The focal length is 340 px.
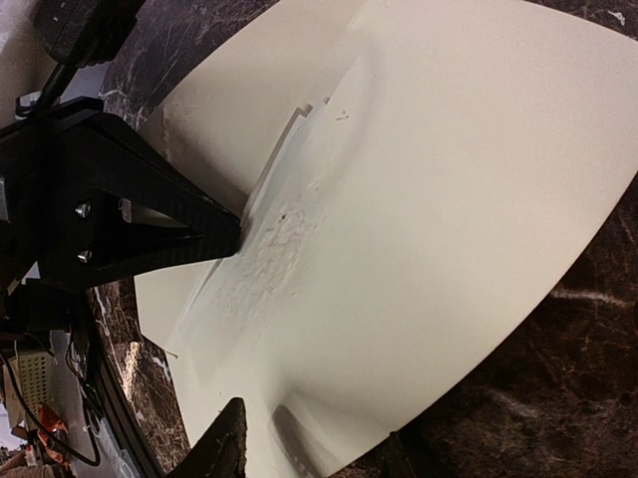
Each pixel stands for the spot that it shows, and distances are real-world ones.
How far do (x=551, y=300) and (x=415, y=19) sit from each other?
0.313ft

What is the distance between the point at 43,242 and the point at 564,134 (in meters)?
0.173

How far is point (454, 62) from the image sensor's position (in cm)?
8.6

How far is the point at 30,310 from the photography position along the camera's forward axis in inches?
11.13

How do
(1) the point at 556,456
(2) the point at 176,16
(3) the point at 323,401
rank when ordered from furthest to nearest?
1. (2) the point at 176,16
2. (3) the point at 323,401
3. (1) the point at 556,456

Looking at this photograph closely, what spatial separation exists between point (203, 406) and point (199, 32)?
0.229 meters

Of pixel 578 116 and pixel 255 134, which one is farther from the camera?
pixel 255 134

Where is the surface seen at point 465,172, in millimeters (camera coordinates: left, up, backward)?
(-41, 18, -83)

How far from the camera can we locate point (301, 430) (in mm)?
112

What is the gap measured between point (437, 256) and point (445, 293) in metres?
0.010

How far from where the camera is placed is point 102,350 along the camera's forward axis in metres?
0.273

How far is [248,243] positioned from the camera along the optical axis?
0.448 feet

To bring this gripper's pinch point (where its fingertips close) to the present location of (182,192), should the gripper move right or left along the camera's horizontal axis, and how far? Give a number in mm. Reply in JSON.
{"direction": "left", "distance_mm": 46}

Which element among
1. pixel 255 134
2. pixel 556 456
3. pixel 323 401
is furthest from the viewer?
pixel 255 134

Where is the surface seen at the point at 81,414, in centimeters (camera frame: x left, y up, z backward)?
(31.0, -23.7, -35.0)

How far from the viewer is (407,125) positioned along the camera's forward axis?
0.095 m

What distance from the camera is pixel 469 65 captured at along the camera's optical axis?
0.272ft

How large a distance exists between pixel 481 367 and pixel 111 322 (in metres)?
0.282

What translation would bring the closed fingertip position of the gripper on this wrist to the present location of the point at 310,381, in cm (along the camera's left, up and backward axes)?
(0.0, 0.3, -1.7)

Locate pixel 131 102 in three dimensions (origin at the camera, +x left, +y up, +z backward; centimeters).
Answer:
(16.5, 12.8, -26.9)

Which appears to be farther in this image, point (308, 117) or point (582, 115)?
point (308, 117)

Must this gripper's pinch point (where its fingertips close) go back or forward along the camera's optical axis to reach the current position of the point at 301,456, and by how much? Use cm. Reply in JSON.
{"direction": "forward", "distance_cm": 1.8}

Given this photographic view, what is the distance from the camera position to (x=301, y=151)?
122 millimetres

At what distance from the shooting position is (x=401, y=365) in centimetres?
9.1

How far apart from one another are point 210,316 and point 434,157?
0.380 feet

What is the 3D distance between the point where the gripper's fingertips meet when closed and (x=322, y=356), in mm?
21
